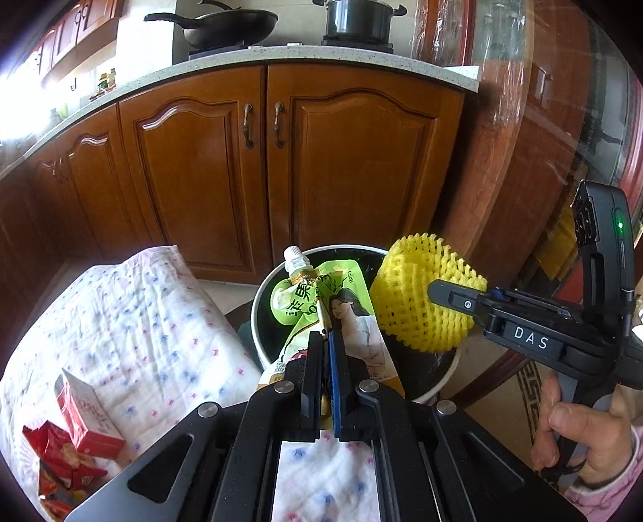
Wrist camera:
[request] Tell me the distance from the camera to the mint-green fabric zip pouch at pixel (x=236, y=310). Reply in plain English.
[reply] I can't see the mint-green fabric zip pouch here.
[request] What's the distance from my viewpoint to the point at (x=335, y=160)? Reply in plain English.
[reply] From where the picture was taken, the point at (x=335, y=160) is about 21 in away.
[request] Estimate, in the real 3D scene, the distance from the point at (x=338, y=230) to the dotted white cloth at pixel (x=141, y=321). Reply in plain English.
[reply] The segment joining the point at (x=338, y=230) and the dotted white cloth at pixel (x=141, y=321) has a length of 21 in.
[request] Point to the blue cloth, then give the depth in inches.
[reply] The camera can't see the blue cloth from here.
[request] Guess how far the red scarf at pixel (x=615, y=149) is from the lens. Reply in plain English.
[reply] This image doesn't seem to have a red scarf in it.
